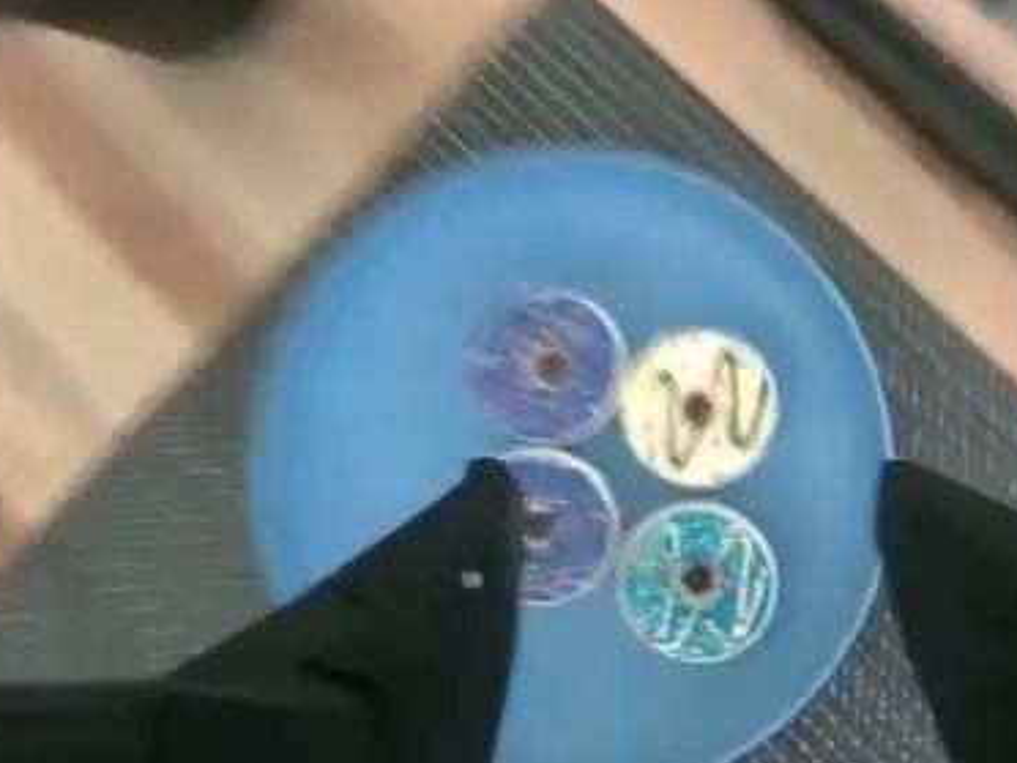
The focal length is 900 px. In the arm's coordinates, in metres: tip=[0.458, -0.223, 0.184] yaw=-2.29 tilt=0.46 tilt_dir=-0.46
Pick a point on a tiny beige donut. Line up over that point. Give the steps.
Tiny beige donut: pixel (698, 392)
Going straight down, the gripper lands at: (717, 451)
Offset right in the image ≈ -0.006 m
Offset up in the image ≈ 0.017 m
Image right, in the arm's axes = (cos(yaw), sin(yaw)) = (cos(-2.29), sin(-2.29)) = (-0.659, -0.752)
Image up, in the arm's axes = (-sin(yaw), cos(yaw)) = (0.752, -0.659)
Move = offset right × image right + offset up × image up = -0.006 × (-0.659, -0.752) + 0.017 × (0.752, -0.659) = (0.017, -0.007) m
Target = tip + move = (0.458, -0.223) + (0.017, -0.007) = (0.475, -0.230) m
Length of the move = √(0.017² + (-0.007)²) = 0.018 m
Lined up already (within 0.02 m)? 0.018 < 0.02, so yes
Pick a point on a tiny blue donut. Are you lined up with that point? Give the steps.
Tiny blue donut: pixel (698, 578)
Going straight down, the gripper lands at: (717, 451)
Offset right in the image ≈ -0.005 m
Offset up in the image ≈ -0.039 m
Image right, in the arm's axes = (cos(yaw), sin(yaw)) = (cos(-2.29), sin(-2.29)) = (-0.659, -0.752)
Image up, in the arm's axes = (-sin(yaw), cos(yaw)) = (0.752, -0.659)
Move = offset right × image right + offset up × image up = -0.005 × (-0.659, -0.752) + (-0.039) × (0.752, -0.659) = (-0.026, 0.029) m
Target = tip + move = (0.458, -0.223) + (-0.026, 0.029) = (0.432, -0.194) m
Length of the move = √((-0.026)² + 0.029²) = 0.039 m
Lined up (within 0.02 m)? 0.039 ≥ 0.02, so no
